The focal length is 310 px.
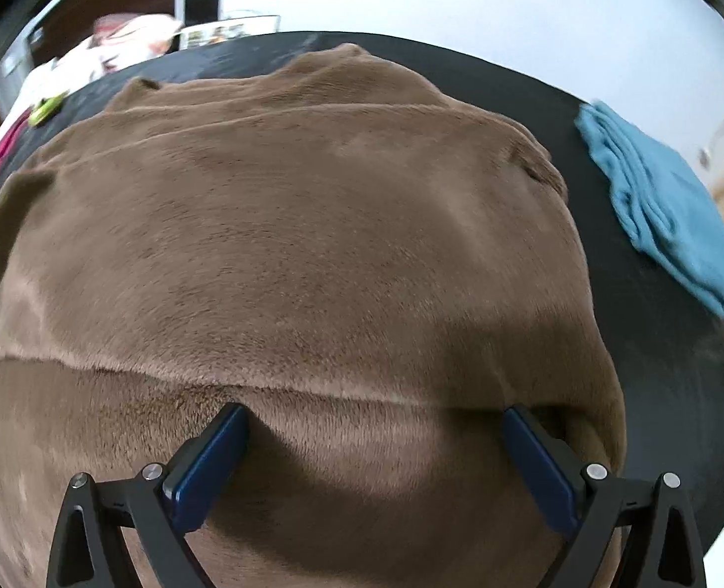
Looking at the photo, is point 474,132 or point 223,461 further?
point 474,132

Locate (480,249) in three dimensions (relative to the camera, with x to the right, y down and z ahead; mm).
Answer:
(49, -19, 119)

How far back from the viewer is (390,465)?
9.7 centimetres

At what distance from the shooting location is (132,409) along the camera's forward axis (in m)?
0.092

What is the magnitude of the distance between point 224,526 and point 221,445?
39mm

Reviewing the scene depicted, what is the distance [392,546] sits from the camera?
3.40 inches

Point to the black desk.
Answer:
[660, 345]

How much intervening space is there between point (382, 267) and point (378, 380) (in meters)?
0.041

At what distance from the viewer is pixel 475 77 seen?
0.902ft

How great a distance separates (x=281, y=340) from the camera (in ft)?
0.329

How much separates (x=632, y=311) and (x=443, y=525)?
19.7 cm

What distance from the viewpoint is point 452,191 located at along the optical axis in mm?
127

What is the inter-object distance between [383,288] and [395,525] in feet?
0.297

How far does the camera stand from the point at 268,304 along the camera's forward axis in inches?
4.07

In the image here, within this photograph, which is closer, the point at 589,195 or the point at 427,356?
the point at 427,356

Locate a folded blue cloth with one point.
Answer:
(665,207)

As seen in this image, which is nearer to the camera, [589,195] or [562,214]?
[562,214]

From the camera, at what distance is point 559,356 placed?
0.343ft

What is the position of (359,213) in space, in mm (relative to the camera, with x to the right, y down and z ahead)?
(-1, -32, 119)
